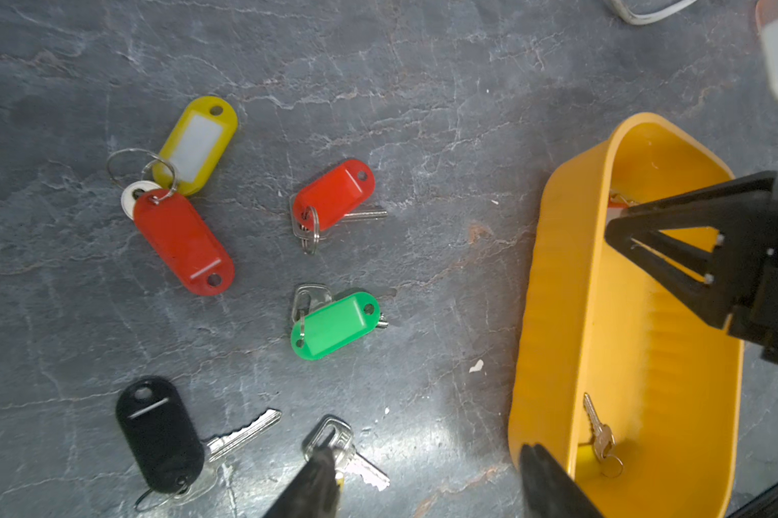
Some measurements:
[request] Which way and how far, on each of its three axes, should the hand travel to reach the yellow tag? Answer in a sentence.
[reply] From the current fingertip position, the yellow tag is reached by moving 10.6cm to the left, 6.5cm up and 10.0cm forward.
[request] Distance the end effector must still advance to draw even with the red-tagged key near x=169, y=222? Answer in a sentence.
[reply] Only counting the approach direction, the red-tagged key near x=169, y=222 is forward of the fingertip plane by 7.8cm.
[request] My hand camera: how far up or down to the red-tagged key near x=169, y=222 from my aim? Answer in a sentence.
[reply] Seen from the wrist camera, the red-tagged key near x=169, y=222 sits off the gripper axis vertically, at 3.7cm up.
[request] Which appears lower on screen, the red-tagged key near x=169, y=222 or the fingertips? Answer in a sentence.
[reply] In the photo, the fingertips appear lower than the red-tagged key near x=169, y=222.
